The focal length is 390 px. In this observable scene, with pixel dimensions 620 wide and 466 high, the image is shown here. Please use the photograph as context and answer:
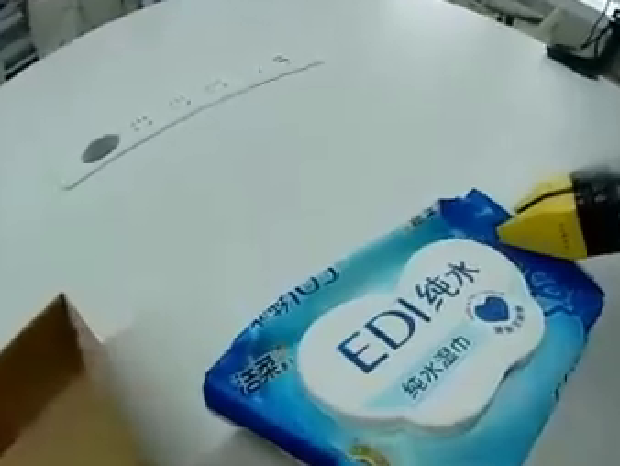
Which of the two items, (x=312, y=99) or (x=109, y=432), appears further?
(x=312, y=99)

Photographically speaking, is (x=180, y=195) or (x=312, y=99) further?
(x=312, y=99)

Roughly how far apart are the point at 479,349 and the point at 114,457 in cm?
17.8

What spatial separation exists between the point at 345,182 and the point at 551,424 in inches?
7.91

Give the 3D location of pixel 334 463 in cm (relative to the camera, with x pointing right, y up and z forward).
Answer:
(0.6, -7.6, 11.3)

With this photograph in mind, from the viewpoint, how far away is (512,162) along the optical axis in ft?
0.95

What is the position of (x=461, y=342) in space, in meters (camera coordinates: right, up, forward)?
(0.058, -0.041, 0.135)

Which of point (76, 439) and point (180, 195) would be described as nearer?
point (76, 439)

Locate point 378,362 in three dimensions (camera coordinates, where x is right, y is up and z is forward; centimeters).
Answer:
(2.5, -4.7, 13.5)

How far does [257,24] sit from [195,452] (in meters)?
0.55

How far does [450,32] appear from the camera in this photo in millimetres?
520

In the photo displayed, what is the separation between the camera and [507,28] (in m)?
0.59

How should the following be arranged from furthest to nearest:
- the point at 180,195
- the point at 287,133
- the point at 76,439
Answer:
the point at 287,133 → the point at 180,195 → the point at 76,439

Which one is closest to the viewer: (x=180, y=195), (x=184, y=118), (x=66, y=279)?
(x=66, y=279)

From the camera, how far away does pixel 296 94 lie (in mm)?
358

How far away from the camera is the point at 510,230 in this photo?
0.566 ft

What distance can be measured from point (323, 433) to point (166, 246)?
0.17 m

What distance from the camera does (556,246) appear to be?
15.4 cm

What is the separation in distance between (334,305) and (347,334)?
0.02 meters

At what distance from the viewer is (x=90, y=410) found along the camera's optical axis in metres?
0.16

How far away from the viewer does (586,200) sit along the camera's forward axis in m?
0.14

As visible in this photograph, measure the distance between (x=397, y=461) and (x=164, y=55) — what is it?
53.4cm

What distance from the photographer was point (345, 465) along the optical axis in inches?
4.41
